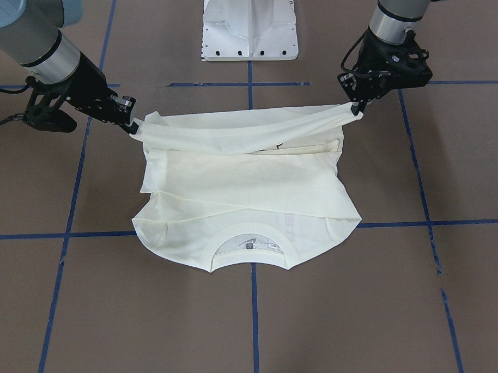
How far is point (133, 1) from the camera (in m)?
1.109
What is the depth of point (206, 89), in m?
0.985
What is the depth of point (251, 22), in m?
0.975
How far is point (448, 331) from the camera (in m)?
0.759
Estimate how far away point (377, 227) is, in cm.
84.9
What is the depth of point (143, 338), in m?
0.733
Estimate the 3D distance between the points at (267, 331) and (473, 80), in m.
0.860
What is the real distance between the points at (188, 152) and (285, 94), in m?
0.343
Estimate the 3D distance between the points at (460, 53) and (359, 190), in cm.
54.1
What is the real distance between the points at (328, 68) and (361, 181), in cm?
34.3
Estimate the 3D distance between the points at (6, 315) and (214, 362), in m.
0.423
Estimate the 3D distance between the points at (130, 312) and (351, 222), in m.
0.499
